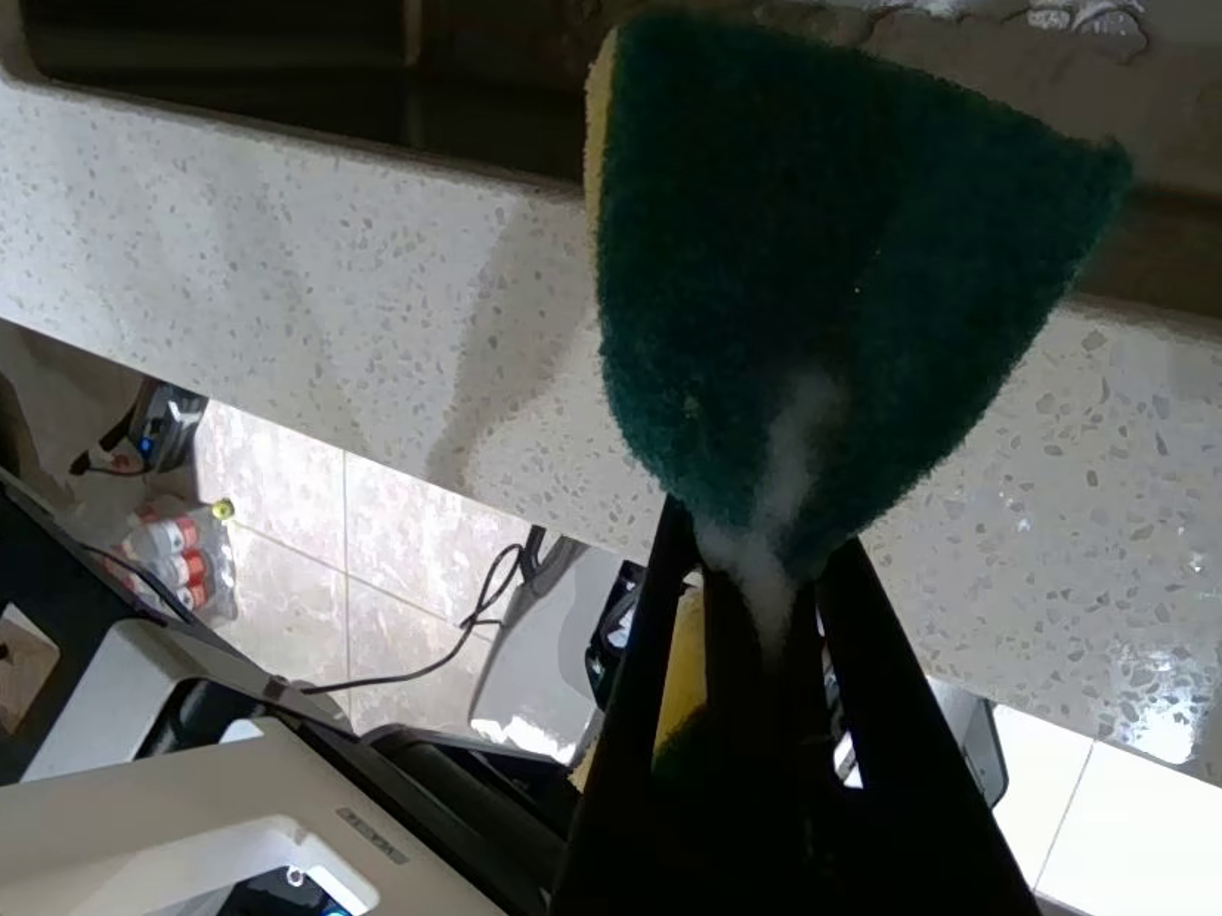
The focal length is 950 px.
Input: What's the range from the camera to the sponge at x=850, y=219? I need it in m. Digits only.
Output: 0.09
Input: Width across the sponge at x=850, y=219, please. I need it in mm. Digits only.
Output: 42
